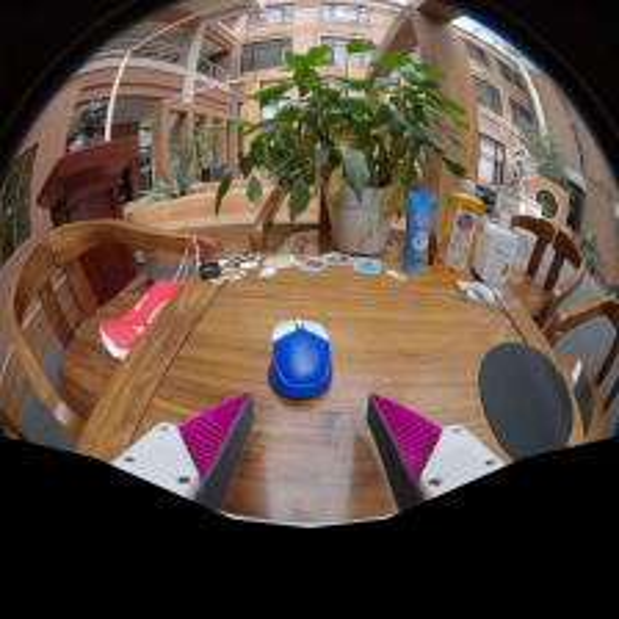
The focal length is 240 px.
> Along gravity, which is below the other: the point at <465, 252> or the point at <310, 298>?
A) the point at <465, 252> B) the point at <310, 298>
B)
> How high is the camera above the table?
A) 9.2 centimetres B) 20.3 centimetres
B)
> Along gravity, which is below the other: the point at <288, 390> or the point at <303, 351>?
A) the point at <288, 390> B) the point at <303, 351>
A)
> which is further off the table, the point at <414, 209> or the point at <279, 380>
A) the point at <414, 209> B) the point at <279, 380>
A)
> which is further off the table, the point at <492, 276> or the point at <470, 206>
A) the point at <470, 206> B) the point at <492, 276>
A)
